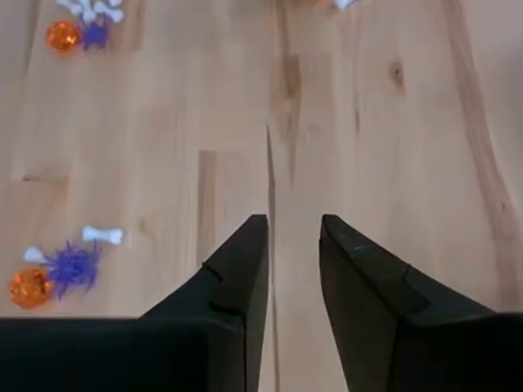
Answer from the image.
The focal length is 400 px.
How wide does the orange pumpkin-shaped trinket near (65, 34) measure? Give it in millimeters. 24
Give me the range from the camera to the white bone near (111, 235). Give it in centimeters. 24
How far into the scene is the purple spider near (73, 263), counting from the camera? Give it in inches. 9
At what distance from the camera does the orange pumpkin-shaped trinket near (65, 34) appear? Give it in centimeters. 28
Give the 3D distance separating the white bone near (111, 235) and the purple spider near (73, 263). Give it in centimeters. 3
